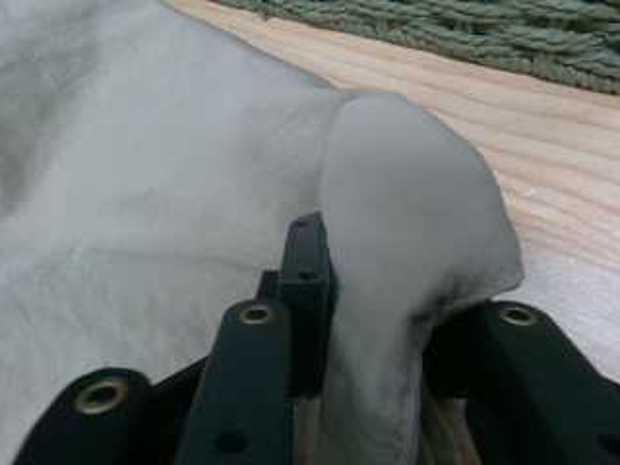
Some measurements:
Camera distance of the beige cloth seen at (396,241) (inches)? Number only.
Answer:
3.1
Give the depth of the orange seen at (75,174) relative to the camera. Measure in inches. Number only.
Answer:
No orange visible.
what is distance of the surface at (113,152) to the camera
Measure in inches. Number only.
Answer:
4.8
